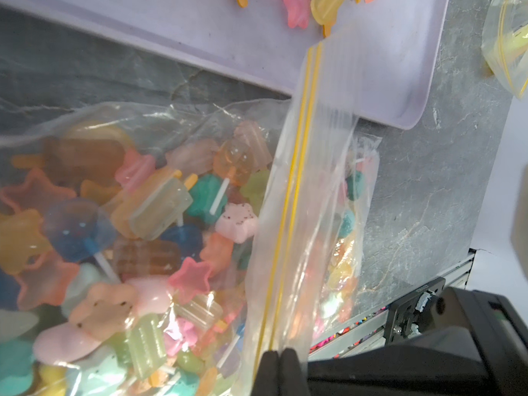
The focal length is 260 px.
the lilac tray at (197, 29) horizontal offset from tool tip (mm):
34 to the left
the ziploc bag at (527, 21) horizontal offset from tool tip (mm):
293 to the right
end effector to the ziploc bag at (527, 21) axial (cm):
29
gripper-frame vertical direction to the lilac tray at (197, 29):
up
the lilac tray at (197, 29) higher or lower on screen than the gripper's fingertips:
higher
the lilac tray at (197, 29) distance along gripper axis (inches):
3
